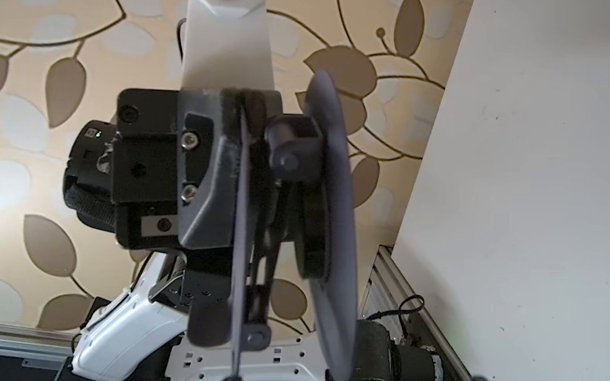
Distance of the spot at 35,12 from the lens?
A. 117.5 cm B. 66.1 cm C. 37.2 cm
B. 66.1 cm

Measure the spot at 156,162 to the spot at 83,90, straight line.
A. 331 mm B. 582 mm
B. 582 mm

